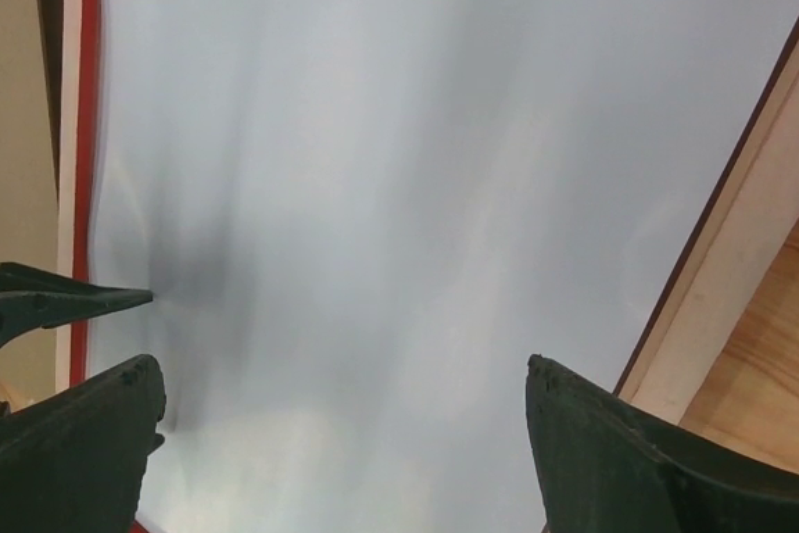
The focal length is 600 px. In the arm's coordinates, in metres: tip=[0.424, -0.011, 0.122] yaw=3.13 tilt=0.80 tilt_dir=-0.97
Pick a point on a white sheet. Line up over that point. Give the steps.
White sheet: pixel (412, 157)
Spot straight below the gripper: (482, 287)
Error right in the image: about -0.032 m
Error up in the image: about 0.051 m
Image right, in the arm's axes = (cos(yaw), sin(yaw)) = (cos(3.13), sin(3.13)) = (-1.000, 0.012)
Image up, in the arm's axes = (-sin(yaw), cos(yaw)) = (-0.012, -1.000)
Move = error right * image right + error up * image up = -0.032 * (-1.000, 0.012) + 0.051 * (-0.012, -1.000) = (0.031, -0.051) m
New position = tip + move = (0.424, -0.011) + (0.031, -0.051) = (0.455, -0.062) m
Distance to move = sqrt(0.031^2 + (-0.051)^2) = 0.060 m
Lined up before the move (within 0.02 m)? 0.060 >= 0.02, so no
